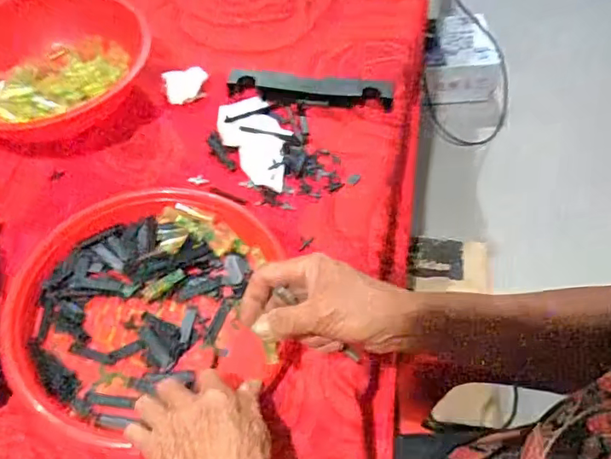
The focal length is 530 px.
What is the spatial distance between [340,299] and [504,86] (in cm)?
122.2

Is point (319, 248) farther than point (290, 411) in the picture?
Yes

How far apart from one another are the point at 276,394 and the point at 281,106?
0.36 m

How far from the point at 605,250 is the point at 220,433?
5.773 feet

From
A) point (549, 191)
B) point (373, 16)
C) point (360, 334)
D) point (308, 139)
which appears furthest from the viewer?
point (549, 191)

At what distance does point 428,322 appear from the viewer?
0.37 meters

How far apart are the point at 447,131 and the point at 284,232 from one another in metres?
0.95

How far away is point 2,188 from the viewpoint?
22.66 inches

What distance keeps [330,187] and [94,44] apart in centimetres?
35.6

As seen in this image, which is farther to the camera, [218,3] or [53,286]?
[218,3]

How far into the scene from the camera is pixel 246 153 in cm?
59.6

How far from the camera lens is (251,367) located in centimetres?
44.8

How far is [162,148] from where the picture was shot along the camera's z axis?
60.9cm

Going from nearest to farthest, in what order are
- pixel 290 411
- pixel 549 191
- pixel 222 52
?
1. pixel 290 411
2. pixel 222 52
3. pixel 549 191

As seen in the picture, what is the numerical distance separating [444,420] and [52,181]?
587mm

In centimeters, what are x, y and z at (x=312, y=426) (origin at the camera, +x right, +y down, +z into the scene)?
(0.5, 15.8, 42.2)

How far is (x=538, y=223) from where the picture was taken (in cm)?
166.0

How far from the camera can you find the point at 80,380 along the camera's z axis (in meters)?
0.43

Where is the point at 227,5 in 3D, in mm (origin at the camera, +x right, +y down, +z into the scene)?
(-115, -325, 783)

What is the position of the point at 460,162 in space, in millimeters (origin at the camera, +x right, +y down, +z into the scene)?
(382, -165, 1387)

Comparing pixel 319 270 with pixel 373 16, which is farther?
pixel 373 16

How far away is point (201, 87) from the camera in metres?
0.65

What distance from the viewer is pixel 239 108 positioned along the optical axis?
642mm
